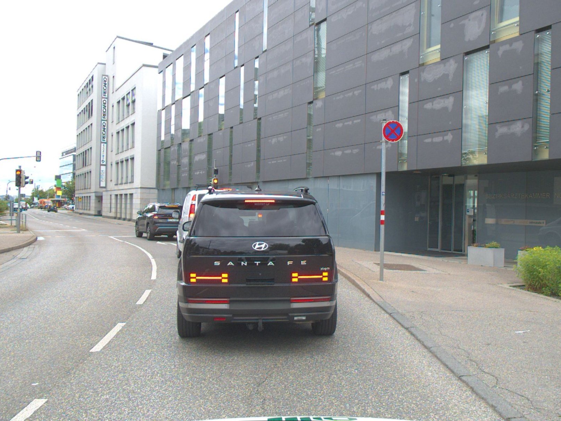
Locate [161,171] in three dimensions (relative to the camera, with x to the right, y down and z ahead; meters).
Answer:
(-10.34, -3.27, 49.01)

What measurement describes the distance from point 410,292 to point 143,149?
48.2 metres

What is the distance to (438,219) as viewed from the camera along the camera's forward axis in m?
22.0

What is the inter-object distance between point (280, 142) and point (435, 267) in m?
14.9

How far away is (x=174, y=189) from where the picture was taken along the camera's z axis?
45472mm

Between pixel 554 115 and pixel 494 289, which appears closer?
pixel 494 289

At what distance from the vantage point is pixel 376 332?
705cm

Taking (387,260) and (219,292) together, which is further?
(387,260)

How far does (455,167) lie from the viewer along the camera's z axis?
57.2 ft

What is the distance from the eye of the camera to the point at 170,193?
4611cm

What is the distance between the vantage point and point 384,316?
8.04 m

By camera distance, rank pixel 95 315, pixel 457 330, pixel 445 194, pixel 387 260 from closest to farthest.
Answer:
pixel 457 330, pixel 95 315, pixel 387 260, pixel 445 194

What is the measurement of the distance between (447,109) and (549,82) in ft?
11.4

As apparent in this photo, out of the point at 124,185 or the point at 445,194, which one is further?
the point at 124,185

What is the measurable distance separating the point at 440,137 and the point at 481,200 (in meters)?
3.47

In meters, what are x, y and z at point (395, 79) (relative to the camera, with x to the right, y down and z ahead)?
(4.01, -4.34, 19.70)

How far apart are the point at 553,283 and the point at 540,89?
19.6 feet

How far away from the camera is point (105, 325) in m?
7.53

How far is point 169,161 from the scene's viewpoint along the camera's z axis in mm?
45972

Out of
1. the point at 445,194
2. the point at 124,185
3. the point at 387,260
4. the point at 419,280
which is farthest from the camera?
the point at 124,185

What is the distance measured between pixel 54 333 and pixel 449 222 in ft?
59.7

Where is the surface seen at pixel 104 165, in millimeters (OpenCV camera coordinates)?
(-22295, -5458, 71682)

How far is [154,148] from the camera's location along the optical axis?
55.4 meters
